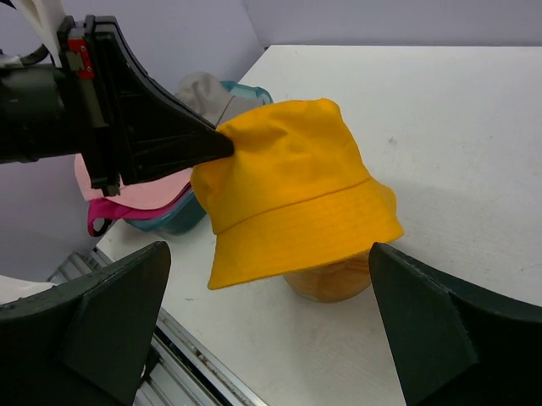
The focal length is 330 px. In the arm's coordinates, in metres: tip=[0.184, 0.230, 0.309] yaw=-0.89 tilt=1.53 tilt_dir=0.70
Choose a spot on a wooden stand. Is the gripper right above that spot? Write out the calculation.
Wooden stand: pixel (334, 278)
Going straight down, the gripper lands at: (383, 373)
Gap right in the image ≈ -0.037 m
Gap up in the image ≈ 0.113 m
Image right, in the arm's axes = (cos(yaw), sin(yaw)) = (cos(-0.89), sin(-0.89)) = (0.629, -0.777)
Image up, in the arm's axes = (-sin(yaw), cos(yaw)) = (0.777, 0.629)
Move = gap right × image right + gap up × image up = -0.037 × (0.629, -0.777) + 0.113 × (0.777, 0.629) = (0.065, 0.100) m
Goal = tip + move = (0.184, 0.230) + (0.065, 0.100) = (0.249, 0.330) m
Distance to move = √(0.065² + 0.100²) = 0.119 m
Lined up (within 0.02 m)? 0.119 ≥ 0.02, so no
